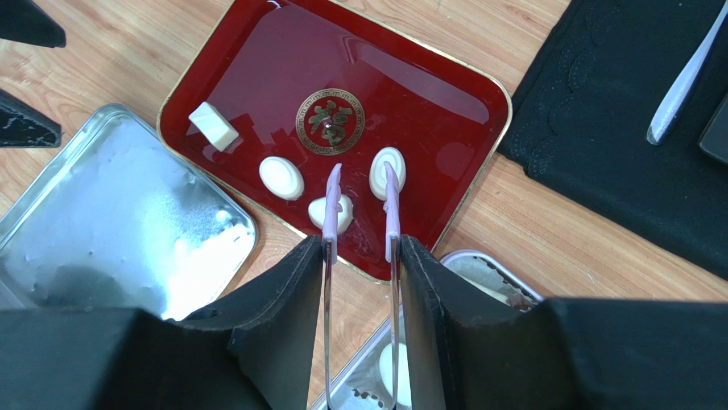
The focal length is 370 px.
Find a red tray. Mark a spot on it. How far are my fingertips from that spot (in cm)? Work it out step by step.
Where the fingertips would meet: at (357, 246), depth: about 14.9 cm
Red tray: at (297, 54), depth: about 30.2 cm
Forward = object depth - fingertip depth = 30.2 - 14.9 = 15.3 cm
Right of the fingertips: about -5.1 cm
Down from the fingertips: about -14.0 cm
Straight-line distance = sqrt(forward^2 + right^2 + down^2) = sqrt(15.3^2 + (-5.1)^2 + (-14.0)^2) = 21.4 cm
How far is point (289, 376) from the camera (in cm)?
8.8
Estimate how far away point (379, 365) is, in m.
0.24
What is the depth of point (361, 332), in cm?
26.5
